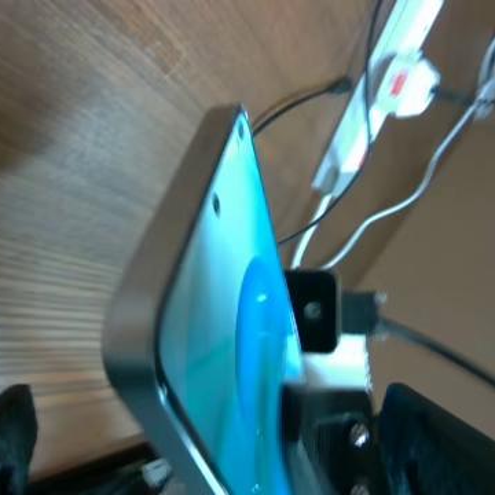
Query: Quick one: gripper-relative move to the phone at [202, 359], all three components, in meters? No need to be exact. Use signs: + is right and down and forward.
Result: +0.00, -0.03, -0.02
